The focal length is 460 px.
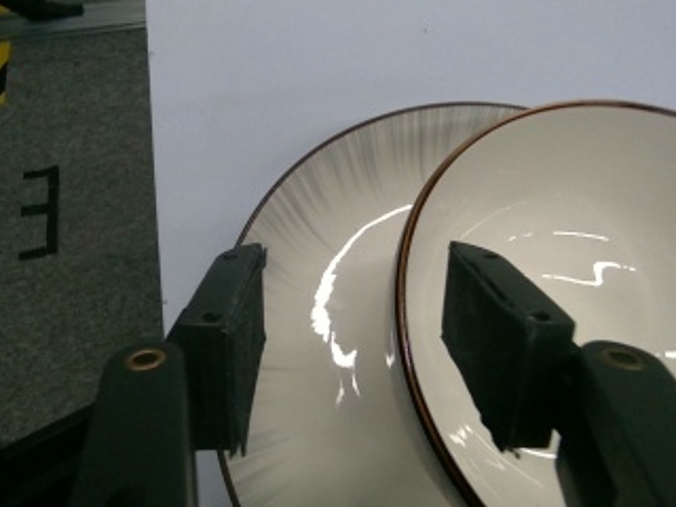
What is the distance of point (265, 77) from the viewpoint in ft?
0.68

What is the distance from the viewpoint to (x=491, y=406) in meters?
0.08

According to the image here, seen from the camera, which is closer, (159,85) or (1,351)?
(159,85)

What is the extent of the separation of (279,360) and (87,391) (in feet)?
2.20

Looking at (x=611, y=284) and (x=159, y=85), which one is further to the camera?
(x=159, y=85)

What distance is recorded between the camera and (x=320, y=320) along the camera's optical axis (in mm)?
158

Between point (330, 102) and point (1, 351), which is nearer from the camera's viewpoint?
point (330, 102)

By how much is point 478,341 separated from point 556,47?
20.0 cm

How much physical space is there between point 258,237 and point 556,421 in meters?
0.10

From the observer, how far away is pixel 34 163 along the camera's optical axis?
81.8 cm

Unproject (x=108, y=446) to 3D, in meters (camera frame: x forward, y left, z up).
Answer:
(0.051, 0.026, -0.022)

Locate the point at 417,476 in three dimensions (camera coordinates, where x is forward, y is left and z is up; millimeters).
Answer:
(142, -24, -68)

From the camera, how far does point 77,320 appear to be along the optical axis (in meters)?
0.72

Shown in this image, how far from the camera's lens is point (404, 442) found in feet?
0.48

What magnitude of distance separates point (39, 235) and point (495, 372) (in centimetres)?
88.0

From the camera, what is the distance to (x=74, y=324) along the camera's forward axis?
28.09 inches

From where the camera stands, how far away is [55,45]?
93.3cm

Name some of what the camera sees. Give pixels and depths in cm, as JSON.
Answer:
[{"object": "plate", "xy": [326, 275], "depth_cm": 16.3}, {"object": "bowl", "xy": [601, 263], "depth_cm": 16.0}]
